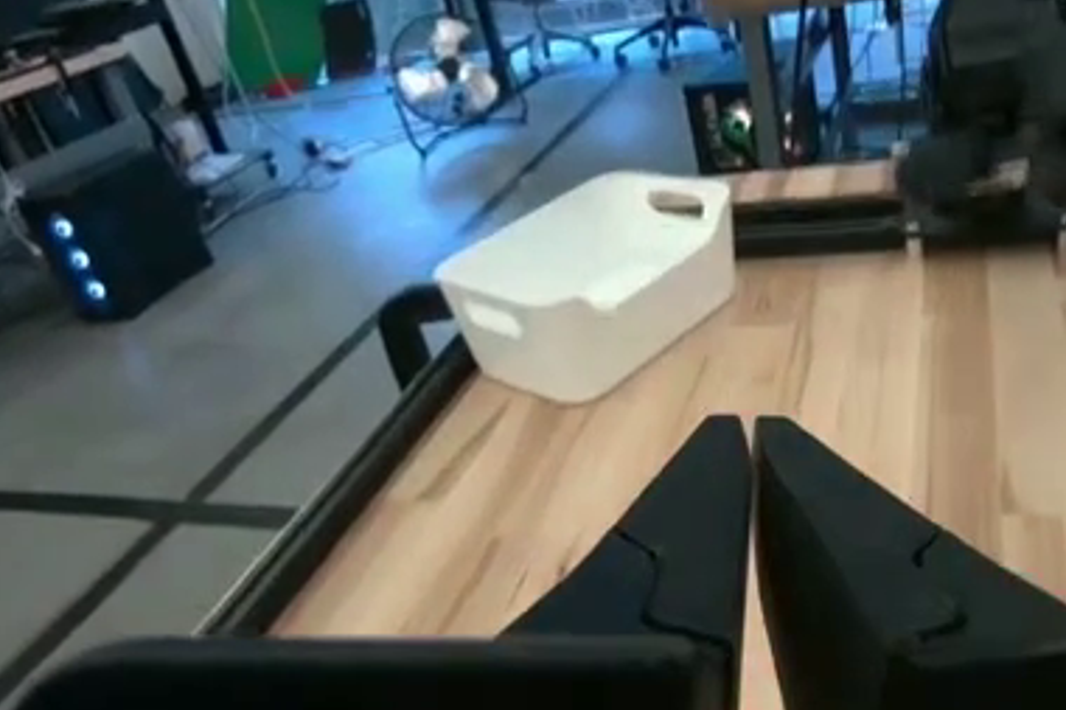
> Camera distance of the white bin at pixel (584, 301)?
About 22.4 inches.
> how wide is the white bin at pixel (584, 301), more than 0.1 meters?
Yes.
